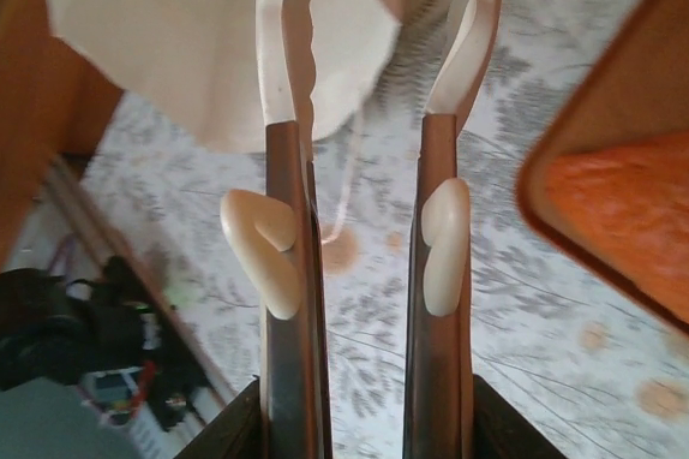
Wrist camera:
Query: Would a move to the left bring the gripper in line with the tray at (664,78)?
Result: no
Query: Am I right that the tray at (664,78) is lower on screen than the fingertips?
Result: no
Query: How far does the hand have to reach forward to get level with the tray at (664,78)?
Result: 20.8 centimeters
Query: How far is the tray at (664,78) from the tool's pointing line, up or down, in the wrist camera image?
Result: up: 3.6 centimeters
